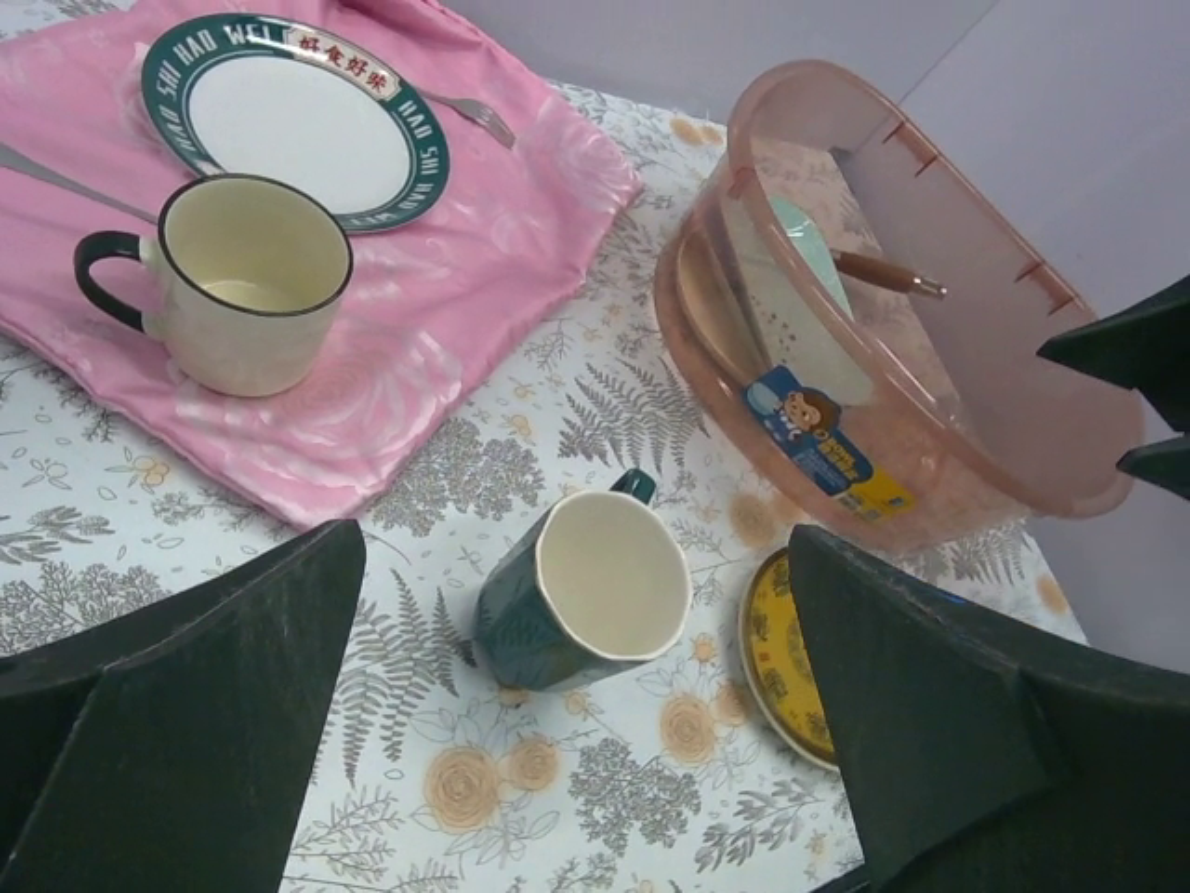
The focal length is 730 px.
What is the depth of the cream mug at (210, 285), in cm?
37.8
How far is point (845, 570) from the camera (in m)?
0.12
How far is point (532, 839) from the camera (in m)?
0.37
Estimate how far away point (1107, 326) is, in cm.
39.0
